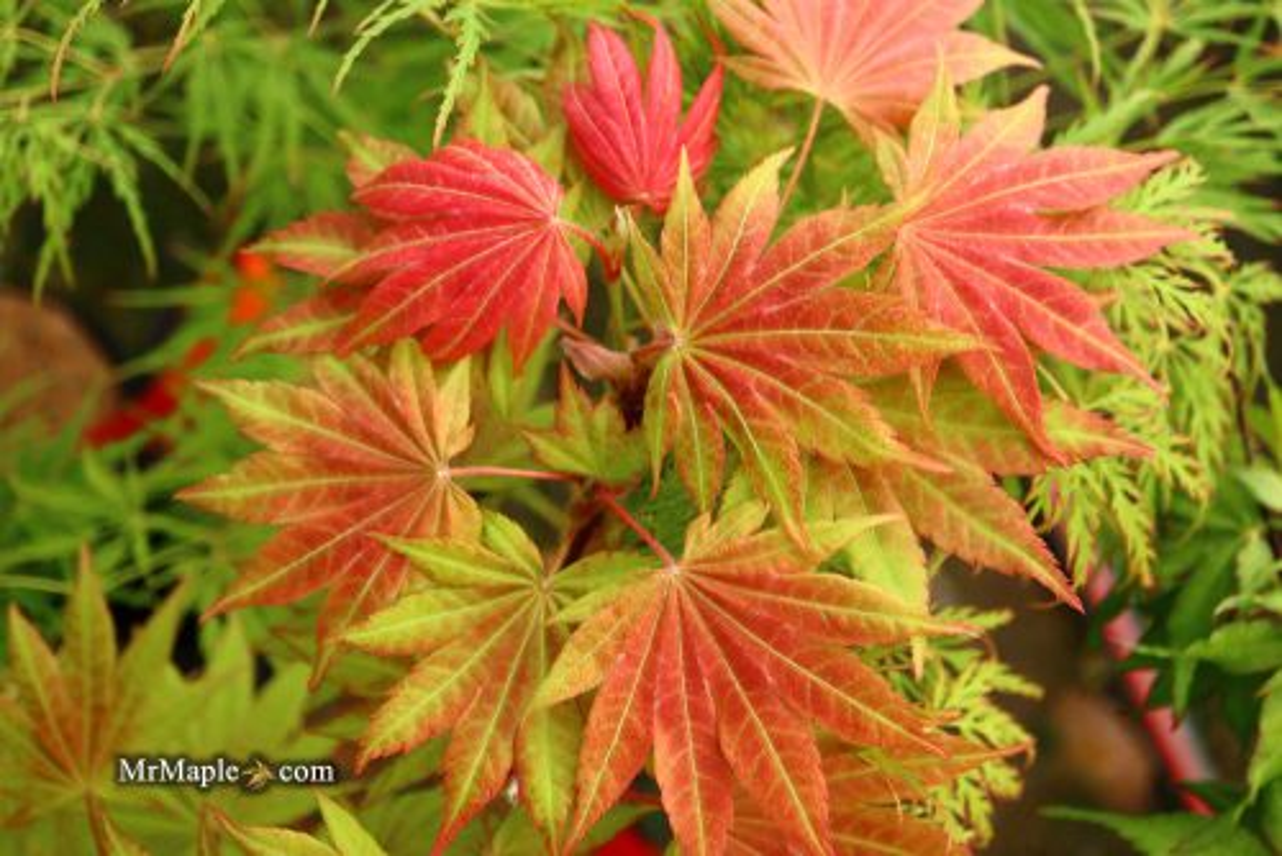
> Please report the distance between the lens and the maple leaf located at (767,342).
41.1 cm
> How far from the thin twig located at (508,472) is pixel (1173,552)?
22.3 cm
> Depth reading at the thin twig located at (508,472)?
43.6 cm
